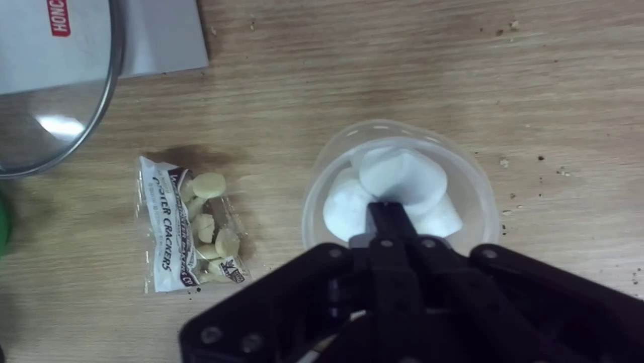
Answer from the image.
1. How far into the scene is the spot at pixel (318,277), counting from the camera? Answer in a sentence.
Along the camera's viewing axis, the spot at pixel (318,277) is 108 mm out.
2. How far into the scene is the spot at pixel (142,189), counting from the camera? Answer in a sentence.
Along the camera's viewing axis, the spot at pixel (142,189) is 260 mm out.
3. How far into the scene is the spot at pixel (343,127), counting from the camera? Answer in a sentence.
Along the camera's viewing axis, the spot at pixel (343,127) is 226 mm out.
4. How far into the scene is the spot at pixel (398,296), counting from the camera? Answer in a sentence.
Along the camera's viewing axis, the spot at pixel (398,296) is 92 mm out.
